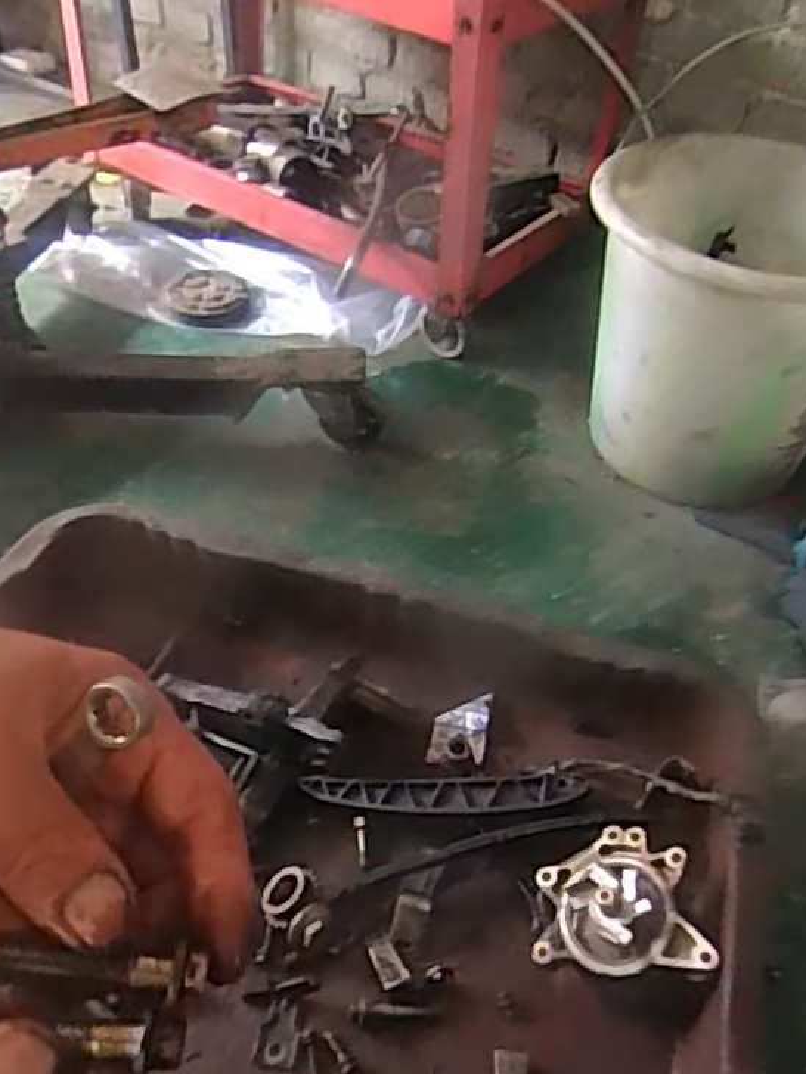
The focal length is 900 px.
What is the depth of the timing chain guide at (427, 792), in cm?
69.5
